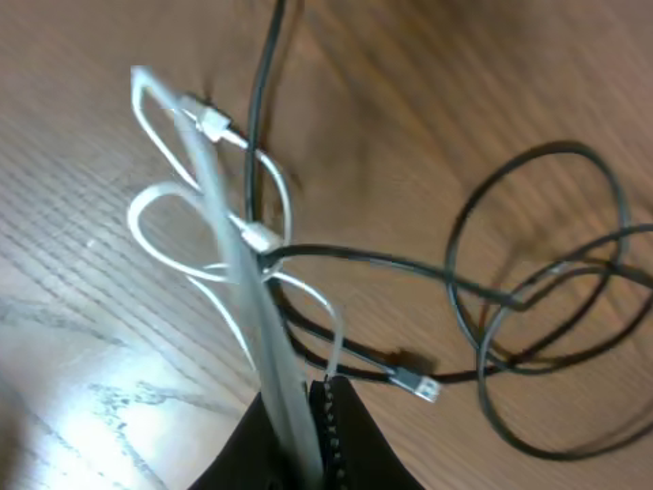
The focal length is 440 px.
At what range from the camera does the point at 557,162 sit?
0.883 ft

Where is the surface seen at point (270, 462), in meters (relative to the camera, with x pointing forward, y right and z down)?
(0.063, -0.008, 0.031)

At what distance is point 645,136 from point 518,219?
95 mm

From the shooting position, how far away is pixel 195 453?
262mm

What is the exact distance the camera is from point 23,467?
0.793ft

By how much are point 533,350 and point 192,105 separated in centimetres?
25.8

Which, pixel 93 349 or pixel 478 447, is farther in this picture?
pixel 478 447

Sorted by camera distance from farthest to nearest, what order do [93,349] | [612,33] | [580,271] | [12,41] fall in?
[580,271]
[612,33]
[93,349]
[12,41]

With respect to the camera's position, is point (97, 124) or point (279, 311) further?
point (279, 311)

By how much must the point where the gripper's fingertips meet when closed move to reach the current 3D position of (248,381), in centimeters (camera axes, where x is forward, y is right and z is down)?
(16.4, -4.1, 4.7)

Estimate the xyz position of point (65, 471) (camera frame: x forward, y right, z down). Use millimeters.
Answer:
(248, -151, 132)

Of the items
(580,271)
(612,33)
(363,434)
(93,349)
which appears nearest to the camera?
(363,434)

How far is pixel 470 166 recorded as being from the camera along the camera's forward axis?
25.8 cm

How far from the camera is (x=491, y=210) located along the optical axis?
267mm

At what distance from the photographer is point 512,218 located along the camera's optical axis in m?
0.271

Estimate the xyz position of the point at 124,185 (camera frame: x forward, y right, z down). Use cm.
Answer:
(22.1, -10.3, -3.0)

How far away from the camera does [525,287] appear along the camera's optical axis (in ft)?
0.931

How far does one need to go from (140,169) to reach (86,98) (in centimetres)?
4.1

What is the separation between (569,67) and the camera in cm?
25.8

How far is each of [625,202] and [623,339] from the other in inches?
3.78

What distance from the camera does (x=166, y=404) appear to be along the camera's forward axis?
0.825 feet

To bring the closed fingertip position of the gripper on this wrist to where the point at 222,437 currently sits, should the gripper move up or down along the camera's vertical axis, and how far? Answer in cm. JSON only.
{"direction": "down", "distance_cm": 8.2}

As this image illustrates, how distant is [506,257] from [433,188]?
67mm

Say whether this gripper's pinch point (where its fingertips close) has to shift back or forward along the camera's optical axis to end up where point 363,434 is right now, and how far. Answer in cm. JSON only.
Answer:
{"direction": "back", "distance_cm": 2.7}

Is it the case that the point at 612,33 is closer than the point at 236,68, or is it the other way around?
the point at 236,68

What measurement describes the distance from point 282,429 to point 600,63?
0.937 ft

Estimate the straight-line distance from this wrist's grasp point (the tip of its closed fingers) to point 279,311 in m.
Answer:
0.159
